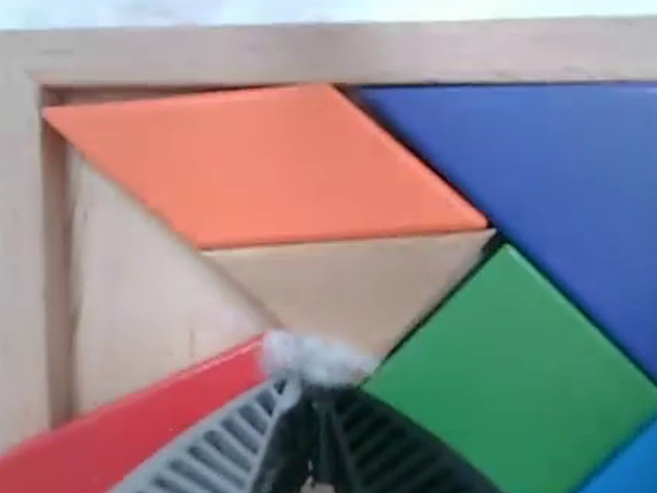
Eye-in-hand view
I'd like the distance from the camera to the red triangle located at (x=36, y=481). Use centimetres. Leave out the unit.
12.0
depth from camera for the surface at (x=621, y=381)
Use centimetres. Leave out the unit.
11.2
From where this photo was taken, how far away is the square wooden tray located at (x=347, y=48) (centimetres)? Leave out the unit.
11.0
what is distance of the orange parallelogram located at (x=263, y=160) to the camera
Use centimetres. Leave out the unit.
11.3
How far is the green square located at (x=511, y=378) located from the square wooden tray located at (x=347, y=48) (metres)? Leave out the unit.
0.059
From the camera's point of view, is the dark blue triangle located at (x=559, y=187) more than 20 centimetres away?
no
